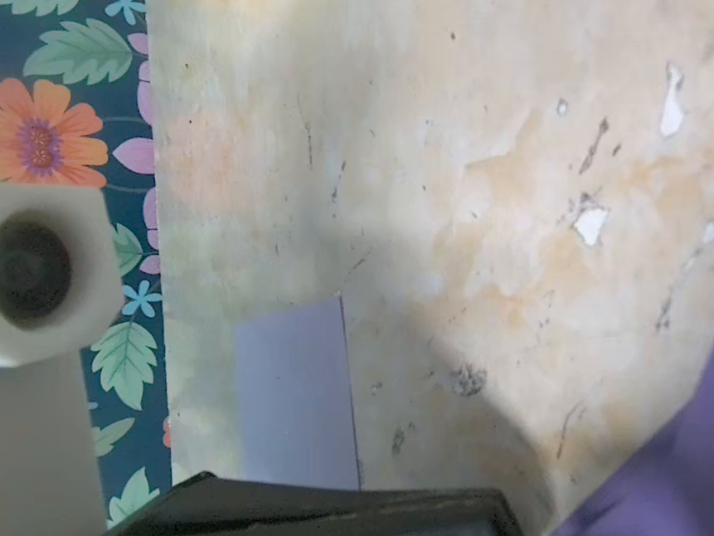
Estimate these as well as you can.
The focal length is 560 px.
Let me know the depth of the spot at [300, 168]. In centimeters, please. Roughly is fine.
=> about 23 cm
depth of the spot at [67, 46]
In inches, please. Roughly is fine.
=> about 24 in
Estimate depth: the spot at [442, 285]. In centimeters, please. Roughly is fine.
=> about 14 cm
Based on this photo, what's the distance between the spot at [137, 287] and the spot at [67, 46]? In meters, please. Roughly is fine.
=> about 0.20 m
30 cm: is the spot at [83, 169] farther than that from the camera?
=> yep
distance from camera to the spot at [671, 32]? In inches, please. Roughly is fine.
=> about 3 in
